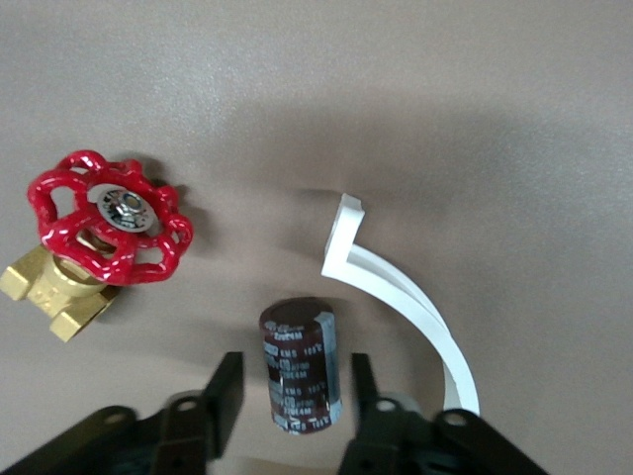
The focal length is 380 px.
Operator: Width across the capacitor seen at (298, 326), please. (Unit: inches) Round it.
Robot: Roughly 1 inch.
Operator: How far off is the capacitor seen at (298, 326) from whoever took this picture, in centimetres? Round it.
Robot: Roughly 14 centimetres.
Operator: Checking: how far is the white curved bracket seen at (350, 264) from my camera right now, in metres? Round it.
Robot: Roughly 0.13 metres.
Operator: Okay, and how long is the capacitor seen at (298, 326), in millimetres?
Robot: Roughly 52 millimetres.
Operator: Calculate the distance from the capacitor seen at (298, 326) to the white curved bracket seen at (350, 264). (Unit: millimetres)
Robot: Roughly 30 millimetres.
